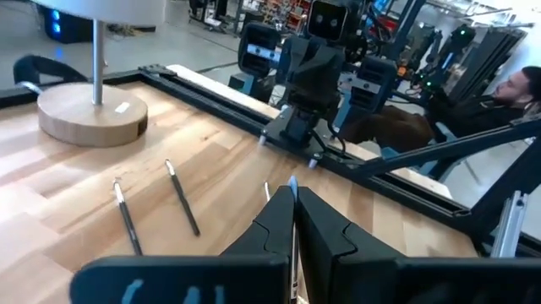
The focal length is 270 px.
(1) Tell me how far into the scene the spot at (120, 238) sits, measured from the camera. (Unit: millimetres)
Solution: 273 millimetres.
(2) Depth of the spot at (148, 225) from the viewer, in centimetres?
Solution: 29.5 centimetres.
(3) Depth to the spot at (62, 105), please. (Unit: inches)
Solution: 14.7 inches.
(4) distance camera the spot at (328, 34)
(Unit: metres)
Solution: 0.328 metres.
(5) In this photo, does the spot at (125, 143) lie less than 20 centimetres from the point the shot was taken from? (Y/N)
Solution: N.
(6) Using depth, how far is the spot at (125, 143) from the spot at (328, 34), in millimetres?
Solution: 317 millimetres.
